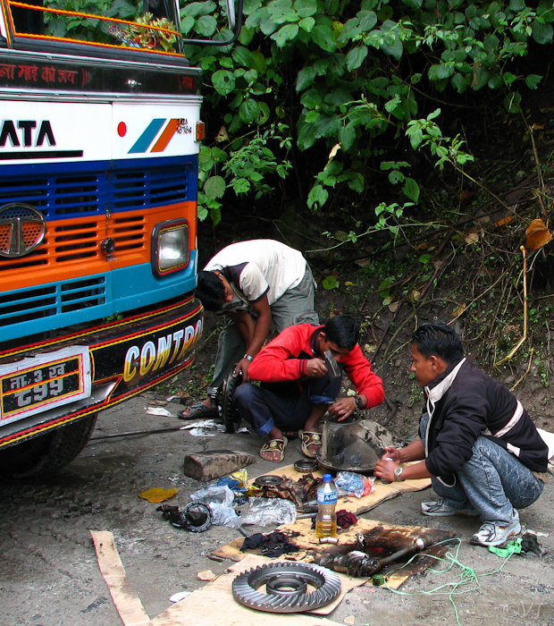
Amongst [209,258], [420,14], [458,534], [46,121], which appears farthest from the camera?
[209,258]

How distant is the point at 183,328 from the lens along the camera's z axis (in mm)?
3691

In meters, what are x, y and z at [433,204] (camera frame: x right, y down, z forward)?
(1.30, -0.90, 6.02)

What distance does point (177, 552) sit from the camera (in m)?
3.35

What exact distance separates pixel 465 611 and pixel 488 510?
67 centimetres

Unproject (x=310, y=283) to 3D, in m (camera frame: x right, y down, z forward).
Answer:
(0.24, -0.21, 5.22)

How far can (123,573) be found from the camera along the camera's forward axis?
3100 millimetres

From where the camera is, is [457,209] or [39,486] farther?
[457,209]

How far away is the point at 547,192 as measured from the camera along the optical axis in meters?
5.43

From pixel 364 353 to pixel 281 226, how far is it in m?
1.62

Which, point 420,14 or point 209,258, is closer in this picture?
point 420,14

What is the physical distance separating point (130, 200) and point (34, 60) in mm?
767

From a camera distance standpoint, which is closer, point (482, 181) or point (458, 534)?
point (458, 534)

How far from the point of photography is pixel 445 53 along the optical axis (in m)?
5.29

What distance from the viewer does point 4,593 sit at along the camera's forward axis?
296 cm

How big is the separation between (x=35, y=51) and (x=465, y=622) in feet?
9.10

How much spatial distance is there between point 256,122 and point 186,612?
4.41m

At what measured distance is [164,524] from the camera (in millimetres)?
3635

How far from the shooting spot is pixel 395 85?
18.5ft

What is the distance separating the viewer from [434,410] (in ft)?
11.4

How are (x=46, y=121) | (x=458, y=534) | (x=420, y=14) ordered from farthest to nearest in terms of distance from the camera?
(x=420, y=14), (x=458, y=534), (x=46, y=121)

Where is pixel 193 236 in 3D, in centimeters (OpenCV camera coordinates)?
(-45, -41, 388)

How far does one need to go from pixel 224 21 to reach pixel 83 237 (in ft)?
11.8
